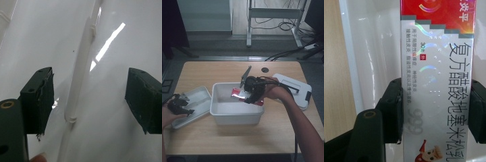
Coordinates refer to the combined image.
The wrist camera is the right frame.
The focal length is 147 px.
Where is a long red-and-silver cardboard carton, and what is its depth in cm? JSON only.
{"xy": [437, 77], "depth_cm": 8.2}
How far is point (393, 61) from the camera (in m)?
0.261
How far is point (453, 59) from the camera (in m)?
0.080
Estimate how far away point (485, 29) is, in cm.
28.1
